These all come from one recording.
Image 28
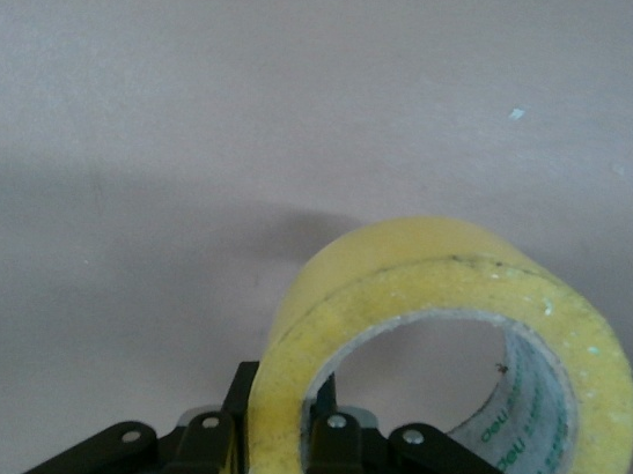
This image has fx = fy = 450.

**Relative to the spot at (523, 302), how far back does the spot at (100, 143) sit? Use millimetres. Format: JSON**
{"result_mm": 120}

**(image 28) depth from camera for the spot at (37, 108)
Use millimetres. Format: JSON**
{"result_mm": 235}

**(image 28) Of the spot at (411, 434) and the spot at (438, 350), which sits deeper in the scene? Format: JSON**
{"result": "spot at (438, 350)"}

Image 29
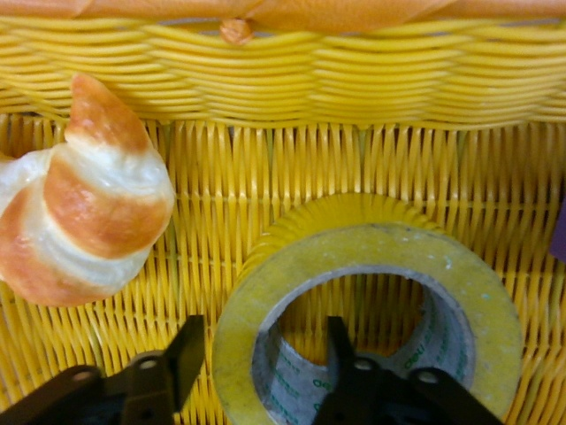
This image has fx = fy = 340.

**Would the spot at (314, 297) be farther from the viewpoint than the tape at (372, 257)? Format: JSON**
{"result": true}

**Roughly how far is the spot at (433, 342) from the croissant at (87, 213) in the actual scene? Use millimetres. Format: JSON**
{"result_mm": 148}

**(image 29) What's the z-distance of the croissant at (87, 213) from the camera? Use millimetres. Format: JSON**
{"result_mm": 115}

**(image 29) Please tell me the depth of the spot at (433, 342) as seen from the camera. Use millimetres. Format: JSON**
{"result_mm": 150}

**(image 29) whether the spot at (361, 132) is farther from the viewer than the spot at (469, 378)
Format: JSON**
{"result": true}

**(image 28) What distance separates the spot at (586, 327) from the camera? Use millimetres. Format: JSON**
{"result_mm": 119}

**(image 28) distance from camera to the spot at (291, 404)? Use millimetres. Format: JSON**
{"result_mm": 130}

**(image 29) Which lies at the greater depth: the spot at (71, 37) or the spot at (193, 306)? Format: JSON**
{"result": "spot at (193, 306)"}

